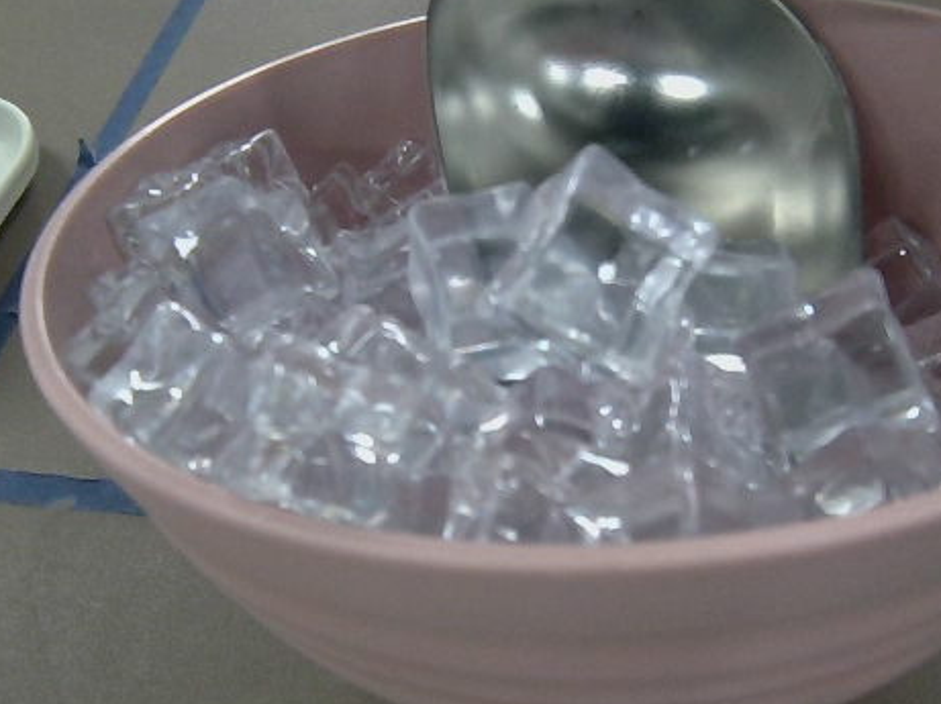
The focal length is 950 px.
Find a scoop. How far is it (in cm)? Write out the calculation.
Location: (578, 29)
Edge pixels: (428, 24), (856, 144)
Apparent span = √((856 - 428)² + (144 - 24)²) = 445 px
True span ≈ 9.6 cm
Distance = focal length × true span / apparent span = 950 × 9.6 / 445 = 20.5 cm
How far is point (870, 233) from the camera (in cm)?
22.5
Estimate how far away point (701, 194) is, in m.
0.200
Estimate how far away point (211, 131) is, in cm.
19.4
